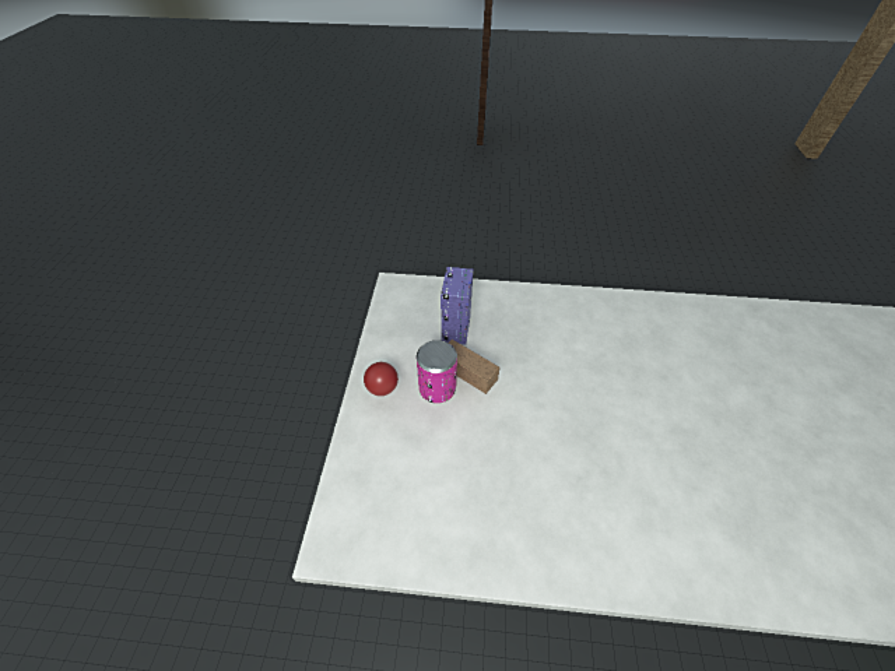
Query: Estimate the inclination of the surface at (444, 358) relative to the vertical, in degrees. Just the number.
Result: 89
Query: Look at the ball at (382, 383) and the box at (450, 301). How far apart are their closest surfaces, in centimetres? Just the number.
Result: 13.3
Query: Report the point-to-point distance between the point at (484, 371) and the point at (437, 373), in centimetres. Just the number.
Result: 11.7
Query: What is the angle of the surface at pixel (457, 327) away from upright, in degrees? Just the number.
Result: 0
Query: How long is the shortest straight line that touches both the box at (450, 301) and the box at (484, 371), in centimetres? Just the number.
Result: 2.5
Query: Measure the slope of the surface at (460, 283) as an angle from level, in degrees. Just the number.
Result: 0
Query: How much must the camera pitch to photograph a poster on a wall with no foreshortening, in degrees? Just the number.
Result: 50
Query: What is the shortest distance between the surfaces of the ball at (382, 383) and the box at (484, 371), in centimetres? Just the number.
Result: 9.2
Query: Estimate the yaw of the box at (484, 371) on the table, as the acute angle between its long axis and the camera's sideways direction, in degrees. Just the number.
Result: 37
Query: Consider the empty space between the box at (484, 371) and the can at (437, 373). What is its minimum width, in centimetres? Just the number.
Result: 1.0
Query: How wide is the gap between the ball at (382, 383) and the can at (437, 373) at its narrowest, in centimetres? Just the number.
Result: 3.8
